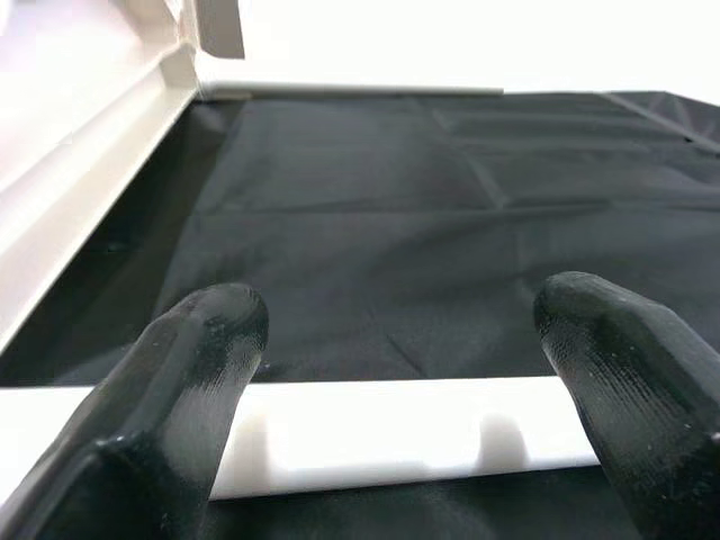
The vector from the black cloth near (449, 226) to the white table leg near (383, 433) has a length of 184 mm.
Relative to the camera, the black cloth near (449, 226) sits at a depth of 300 mm.
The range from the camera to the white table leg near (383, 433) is 142 mm.
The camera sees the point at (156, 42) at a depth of 431 mm.
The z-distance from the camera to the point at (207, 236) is 279 mm.
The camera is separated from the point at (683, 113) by 577 mm.
